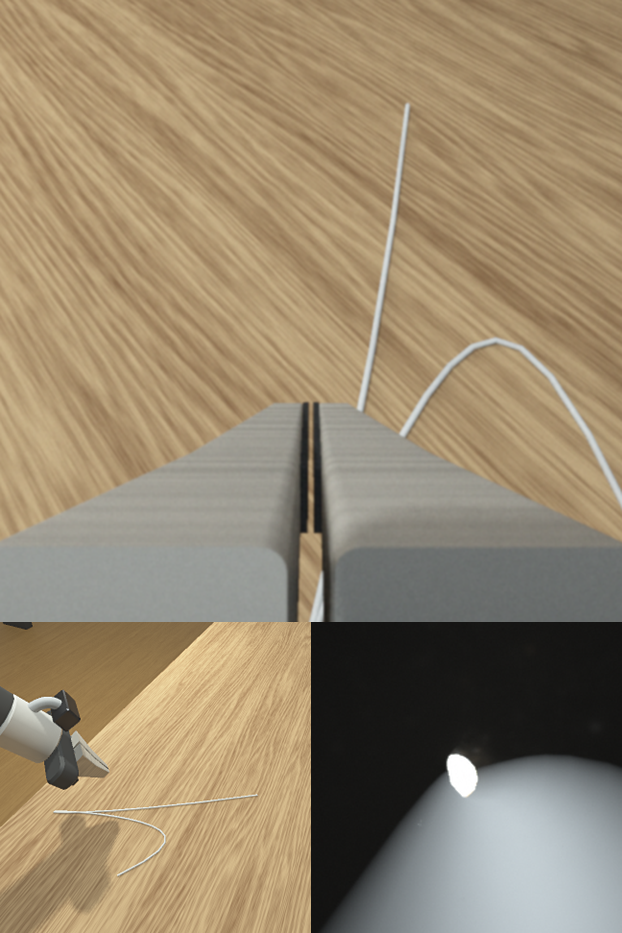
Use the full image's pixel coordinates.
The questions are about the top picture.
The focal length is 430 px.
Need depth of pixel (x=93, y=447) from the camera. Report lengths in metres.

It's roughly 0.182 metres from the lens.

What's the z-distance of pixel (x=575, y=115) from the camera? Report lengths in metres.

It's about 0.302 metres away.

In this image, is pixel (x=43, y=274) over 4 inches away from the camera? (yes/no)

Yes

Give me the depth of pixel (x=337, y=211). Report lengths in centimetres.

It's 25.1 centimetres away.

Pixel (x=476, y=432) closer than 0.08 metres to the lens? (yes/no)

No

